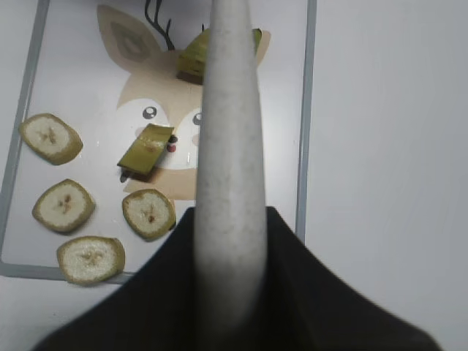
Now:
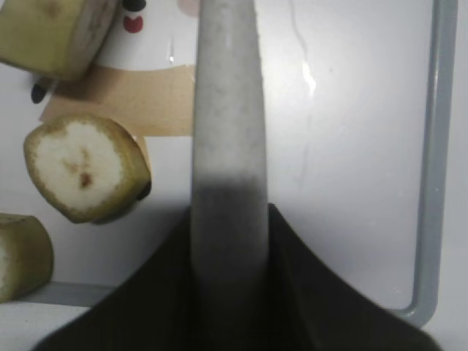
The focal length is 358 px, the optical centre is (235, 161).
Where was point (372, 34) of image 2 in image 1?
[275, 159]
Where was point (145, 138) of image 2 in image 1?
[174, 201]
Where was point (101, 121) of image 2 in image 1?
[159, 192]
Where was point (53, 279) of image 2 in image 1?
[124, 270]
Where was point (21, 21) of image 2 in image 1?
[137, 153]
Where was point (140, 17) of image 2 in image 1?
[174, 145]
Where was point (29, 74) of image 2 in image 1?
[119, 169]
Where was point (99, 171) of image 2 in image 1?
[158, 215]
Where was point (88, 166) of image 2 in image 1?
[152, 212]
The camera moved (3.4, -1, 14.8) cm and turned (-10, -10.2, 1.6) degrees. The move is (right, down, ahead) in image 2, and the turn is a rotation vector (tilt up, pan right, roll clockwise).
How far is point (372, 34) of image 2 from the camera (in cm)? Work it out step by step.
Same point in image 1: (275, 159)
Lens distortion: small
Without the rotation = (275, 159) rotated by (10, 10.2, -1.6) degrees = (342, 92)
Parallax in y = 92 - 34 = 58 px
Pixels from centre = 92 - 161 = -69 px
Depth = (focal length * move down - pixels from centre * move ahead) / parallax = (358 * (-1) - (-69) * 14.8) / 58 = (-358 - (-1021.2)) / 58 = 663.2 / 58 = 11.4 cm
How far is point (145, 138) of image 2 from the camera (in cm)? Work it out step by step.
Same point in image 1: (174, 201)
Lens distortion: small
Without the rotation = (174, 201) rotated by (10, 10.2, -1.6) degrees = (239, 139)
Parallax in x = 239 - 145 = 94 px
Pixels from centre = 239 - 235 = 4 px
Depth = (focal length * move right - pixels from centre * move ahead) / parallax = (358 * 3.4 - 4 * 14.8) / 94 = (1217.2 - 59.2) / 94 = 1158 / 94 = 12.3 cm
